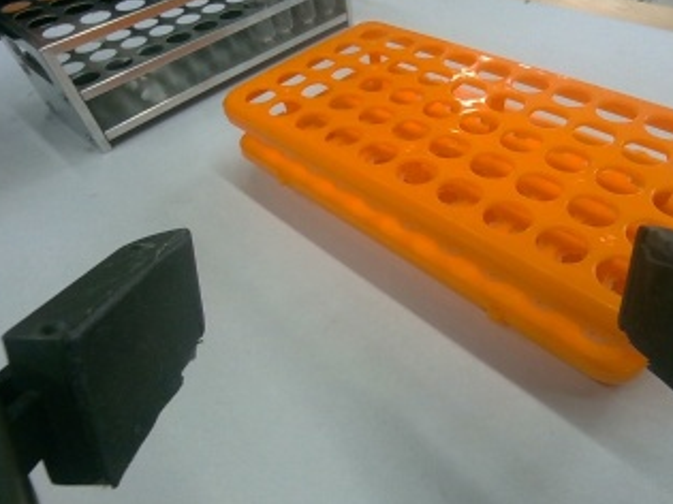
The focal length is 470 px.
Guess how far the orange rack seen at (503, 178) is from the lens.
Looks like 184mm.
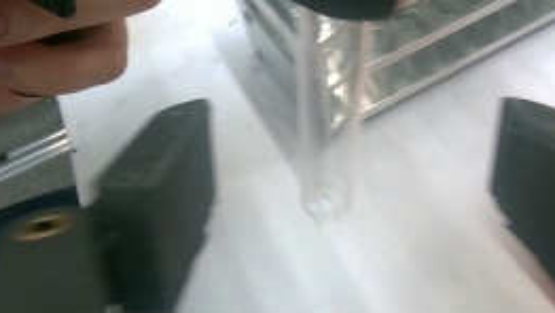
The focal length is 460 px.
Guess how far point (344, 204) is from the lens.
Looks like 225mm.
